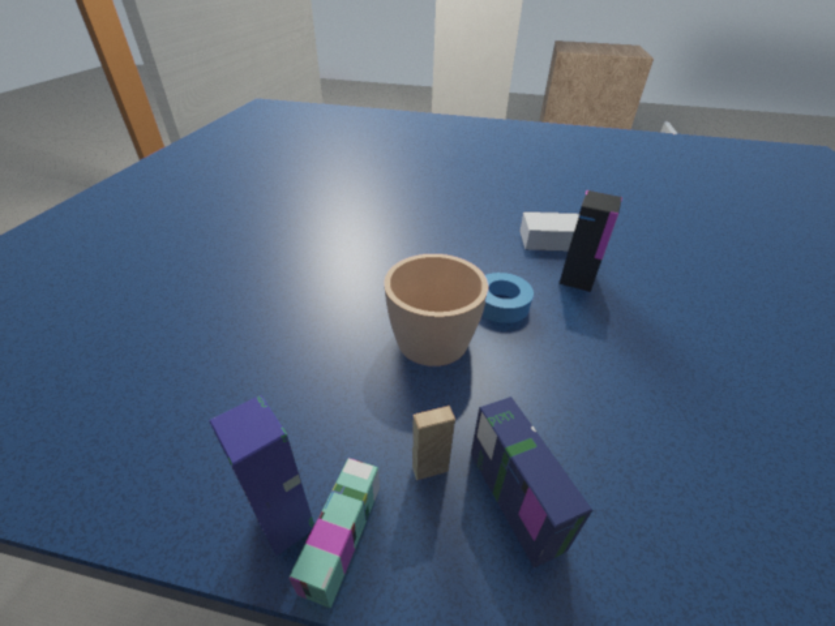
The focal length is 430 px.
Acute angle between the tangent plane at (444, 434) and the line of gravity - 0°
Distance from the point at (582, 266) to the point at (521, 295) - 7.8 centimetres
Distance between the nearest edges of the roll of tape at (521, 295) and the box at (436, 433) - 15.8 centimetres
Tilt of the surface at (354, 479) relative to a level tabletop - 0°
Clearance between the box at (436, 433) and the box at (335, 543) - 2.5 centimetres
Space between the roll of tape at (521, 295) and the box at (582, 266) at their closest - 4.8 centimetres
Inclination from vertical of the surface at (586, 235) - 0°
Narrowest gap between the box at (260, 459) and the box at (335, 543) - 0.7 centimetres
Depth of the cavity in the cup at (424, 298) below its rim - 6.3 centimetres
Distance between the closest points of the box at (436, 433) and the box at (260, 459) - 7.0 centimetres
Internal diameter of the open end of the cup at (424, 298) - 7.6 centimetres
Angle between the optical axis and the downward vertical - 50°
